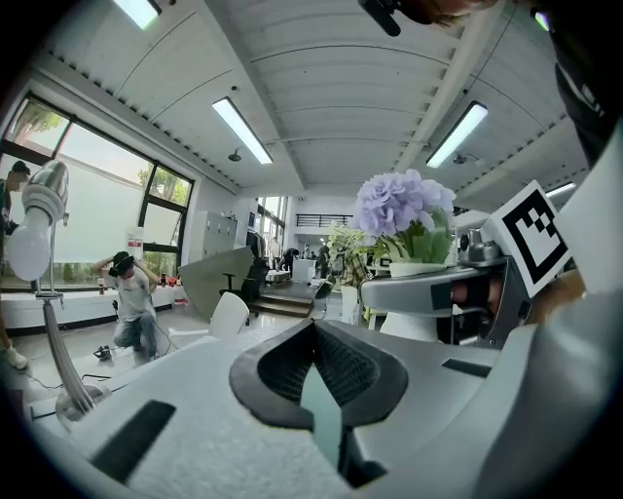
range to the surface at (200, 250):
2.26m
range to the surface at (344, 211):
5.29m
range to the surface at (389, 167):
2.38m
range to the surface at (247, 286):
2.33m
range to the surface at (311, 221):
5.34m
range to the surface at (340, 168):
2.64m
Euclidean the surface at (344, 211)–the surface at (395, 157):
3.22m
